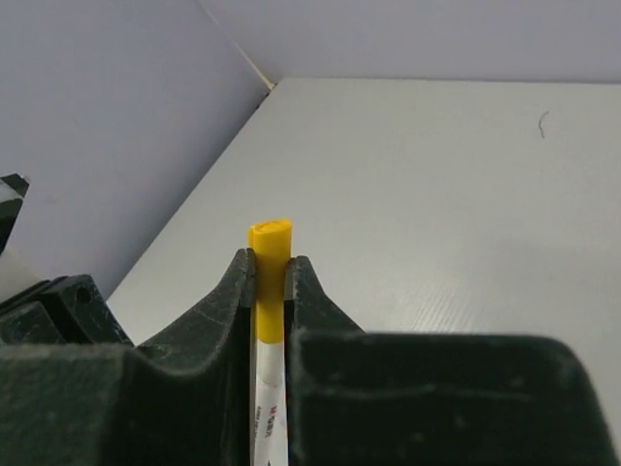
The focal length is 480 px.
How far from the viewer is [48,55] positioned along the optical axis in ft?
2.120

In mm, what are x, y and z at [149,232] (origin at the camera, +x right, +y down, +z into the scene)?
(-276, -2, 816)

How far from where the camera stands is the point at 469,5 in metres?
0.474

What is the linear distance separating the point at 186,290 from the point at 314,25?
0.399 m

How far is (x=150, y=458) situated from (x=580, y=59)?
532 mm

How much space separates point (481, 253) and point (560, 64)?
0.709 feet

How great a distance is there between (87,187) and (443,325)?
576 mm

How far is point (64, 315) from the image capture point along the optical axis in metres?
0.208

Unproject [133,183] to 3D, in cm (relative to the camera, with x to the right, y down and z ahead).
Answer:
(-29.1, -8.1, 77.6)

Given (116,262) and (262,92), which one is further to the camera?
(262,92)

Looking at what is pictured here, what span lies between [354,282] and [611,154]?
0.258 m

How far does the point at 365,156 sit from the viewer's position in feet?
1.926

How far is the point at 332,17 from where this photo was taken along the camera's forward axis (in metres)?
0.610

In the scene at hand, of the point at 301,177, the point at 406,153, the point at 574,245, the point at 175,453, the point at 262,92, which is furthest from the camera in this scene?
the point at 262,92

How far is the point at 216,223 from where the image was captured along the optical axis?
2.225ft

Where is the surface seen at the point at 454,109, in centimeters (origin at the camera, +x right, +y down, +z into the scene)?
(16.6, -14.3, 54.9)

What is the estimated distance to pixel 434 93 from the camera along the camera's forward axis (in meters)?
0.583

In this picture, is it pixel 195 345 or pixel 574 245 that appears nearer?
pixel 195 345

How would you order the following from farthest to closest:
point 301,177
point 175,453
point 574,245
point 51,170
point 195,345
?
point 51,170 → point 301,177 → point 574,245 → point 195,345 → point 175,453

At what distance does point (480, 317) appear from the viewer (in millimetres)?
400

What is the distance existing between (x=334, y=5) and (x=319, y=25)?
5.4 centimetres

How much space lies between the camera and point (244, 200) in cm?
67.4
